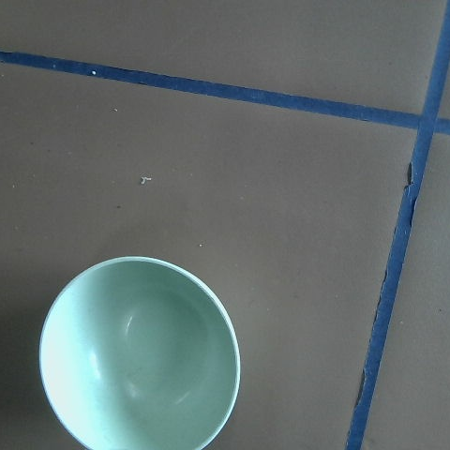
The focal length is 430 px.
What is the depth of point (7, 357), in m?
0.35
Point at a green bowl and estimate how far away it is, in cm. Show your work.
Position in the image: (140, 354)
Endpoints: (39, 353), (238, 353)
Apparent size = 238 − 39 = 199 px
Real size ≈ 13.3 cm
Distance from the camera = focal length × real size ÷ apparent size = 430 × 13.3 ÷ 199 = 28.7 cm
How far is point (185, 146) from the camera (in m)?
0.33
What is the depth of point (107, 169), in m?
0.34
